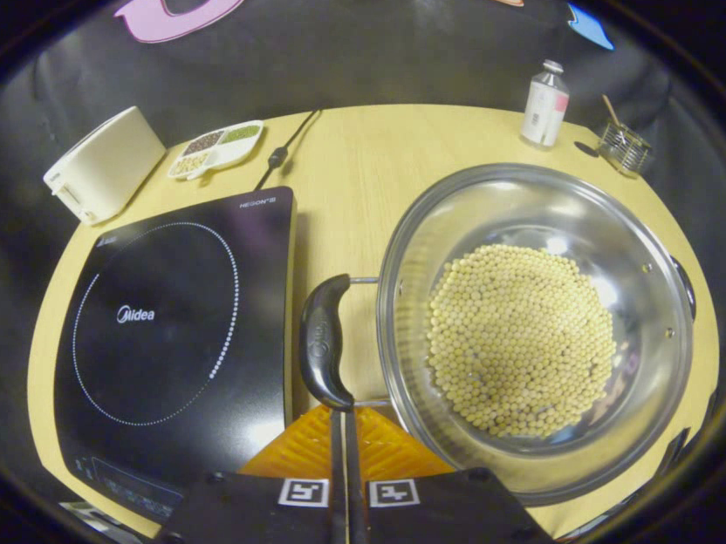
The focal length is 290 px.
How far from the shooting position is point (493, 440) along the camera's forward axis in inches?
5.68

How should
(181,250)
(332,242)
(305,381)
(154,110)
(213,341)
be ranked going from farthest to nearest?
(154,110), (332,242), (181,250), (213,341), (305,381)

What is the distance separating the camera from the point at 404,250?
16.3 cm

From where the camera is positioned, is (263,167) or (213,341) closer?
(213,341)

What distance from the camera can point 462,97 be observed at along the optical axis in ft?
1.348

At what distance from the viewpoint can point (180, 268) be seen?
18.2cm

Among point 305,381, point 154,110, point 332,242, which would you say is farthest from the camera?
point 154,110

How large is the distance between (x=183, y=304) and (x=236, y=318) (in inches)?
1.80

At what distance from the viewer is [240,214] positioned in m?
0.212

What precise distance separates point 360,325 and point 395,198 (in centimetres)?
15.8

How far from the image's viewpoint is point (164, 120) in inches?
14.30

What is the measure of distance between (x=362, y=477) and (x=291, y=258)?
166 mm

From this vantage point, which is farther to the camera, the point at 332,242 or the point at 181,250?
the point at 332,242

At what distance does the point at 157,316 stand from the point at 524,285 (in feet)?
0.953

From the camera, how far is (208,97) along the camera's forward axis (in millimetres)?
351

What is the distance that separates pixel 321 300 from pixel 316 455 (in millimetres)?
84

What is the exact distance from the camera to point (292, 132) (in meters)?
0.391

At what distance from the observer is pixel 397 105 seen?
43.3cm

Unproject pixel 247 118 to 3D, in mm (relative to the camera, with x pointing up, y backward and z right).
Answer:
(334, -420, -210)

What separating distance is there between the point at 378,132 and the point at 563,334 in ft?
1.234

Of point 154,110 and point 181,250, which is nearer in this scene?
point 181,250

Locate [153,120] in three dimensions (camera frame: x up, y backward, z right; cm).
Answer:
(35.1, -35.2, -40.1)

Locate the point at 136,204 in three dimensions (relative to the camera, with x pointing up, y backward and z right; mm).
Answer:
(132, -330, -361)
